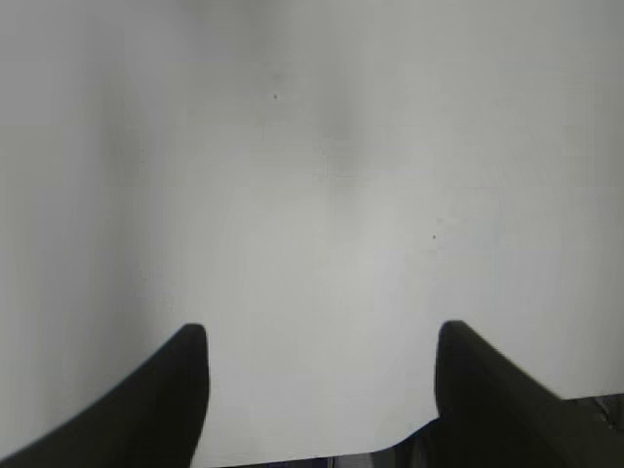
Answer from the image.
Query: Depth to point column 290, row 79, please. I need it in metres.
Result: 0.281
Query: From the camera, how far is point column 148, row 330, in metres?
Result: 0.316
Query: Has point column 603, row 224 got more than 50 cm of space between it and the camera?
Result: No.
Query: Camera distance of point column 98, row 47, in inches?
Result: 11.0
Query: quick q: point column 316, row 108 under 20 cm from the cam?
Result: No.
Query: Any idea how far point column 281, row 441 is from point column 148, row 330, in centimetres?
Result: 11.8
